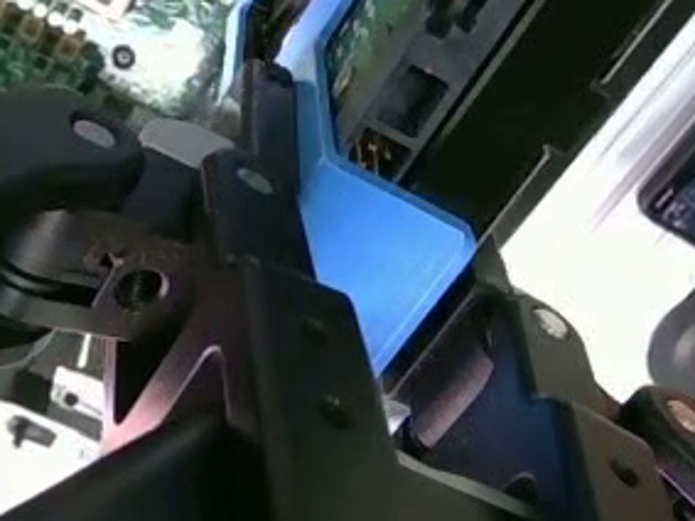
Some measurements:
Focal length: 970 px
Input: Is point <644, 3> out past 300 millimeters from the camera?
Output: No
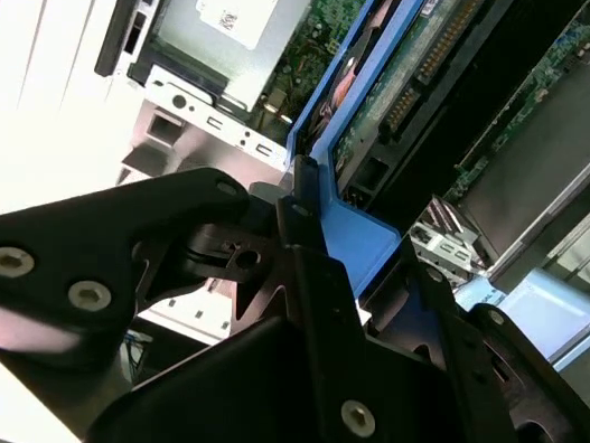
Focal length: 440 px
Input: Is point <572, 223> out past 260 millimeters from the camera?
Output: Yes
